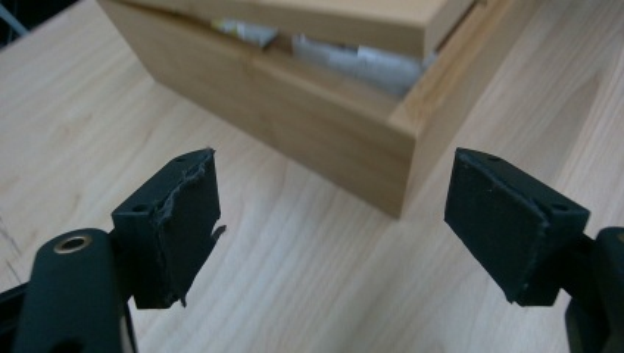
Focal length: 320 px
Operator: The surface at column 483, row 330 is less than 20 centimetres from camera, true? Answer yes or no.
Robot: yes
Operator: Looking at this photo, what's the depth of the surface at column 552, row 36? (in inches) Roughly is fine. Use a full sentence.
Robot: The surface at column 552, row 36 is at a depth of 9 inches.
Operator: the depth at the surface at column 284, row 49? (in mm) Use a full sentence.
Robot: Measured from the camera, the surface at column 284, row 49 is 143 millimetres away.
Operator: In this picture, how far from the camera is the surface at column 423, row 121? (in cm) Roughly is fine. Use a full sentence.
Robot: Measured from the camera, the surface at column 423, row 121 is 11 centimetres away.
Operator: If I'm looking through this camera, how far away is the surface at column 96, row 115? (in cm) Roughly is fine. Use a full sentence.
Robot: From where the picture was taken, the surface at column 96, row 115 is about 26 centimetres away.
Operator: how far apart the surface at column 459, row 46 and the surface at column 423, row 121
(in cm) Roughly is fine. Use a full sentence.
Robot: The distance separating the surface at column 459, row 46 and the surface at column 423, row 121 is roughly 4 centimetres.
